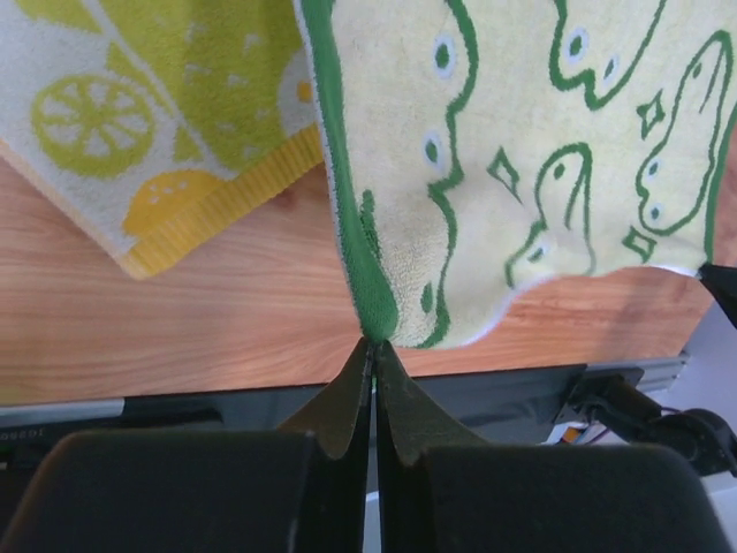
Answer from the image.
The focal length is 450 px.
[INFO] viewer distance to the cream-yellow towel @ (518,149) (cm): 26.8
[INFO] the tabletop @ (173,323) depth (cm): 21.5
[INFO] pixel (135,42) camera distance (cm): 15.3
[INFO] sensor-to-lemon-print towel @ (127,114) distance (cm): 16.1
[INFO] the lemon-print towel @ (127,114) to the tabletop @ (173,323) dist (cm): 9.7
